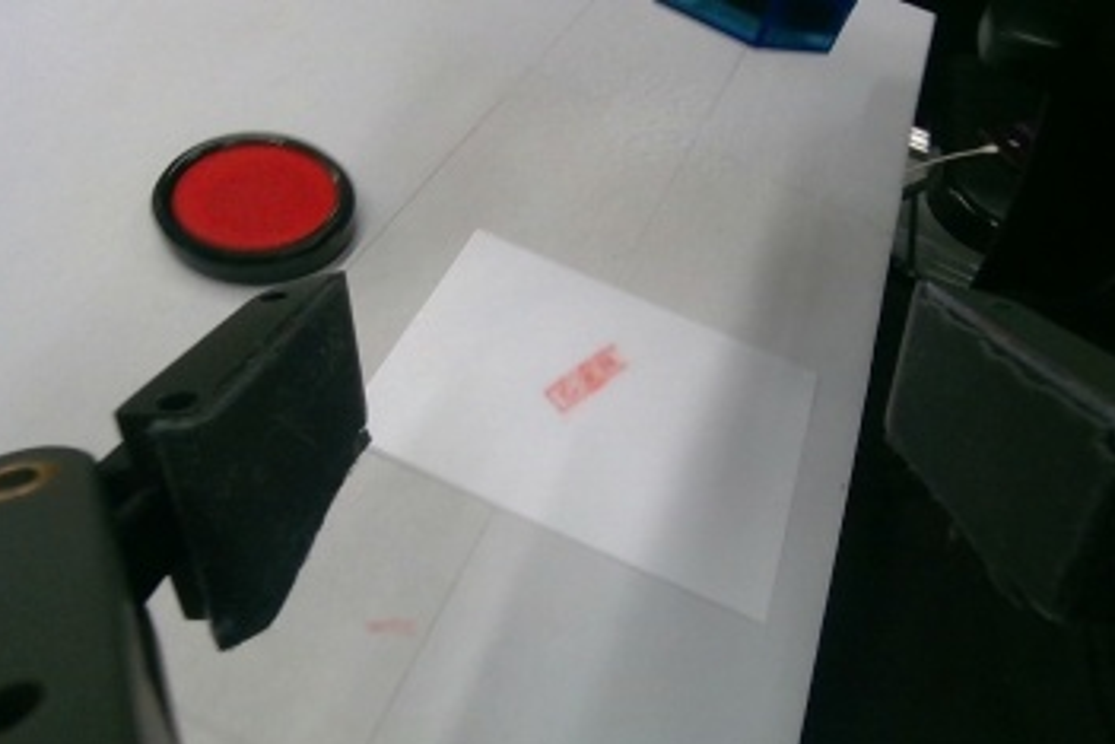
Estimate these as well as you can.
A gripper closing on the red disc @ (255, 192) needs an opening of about 6 cm.
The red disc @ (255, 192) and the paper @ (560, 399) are 14 cm apart.
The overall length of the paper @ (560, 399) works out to 14 cm.
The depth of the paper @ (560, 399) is 24 cm.
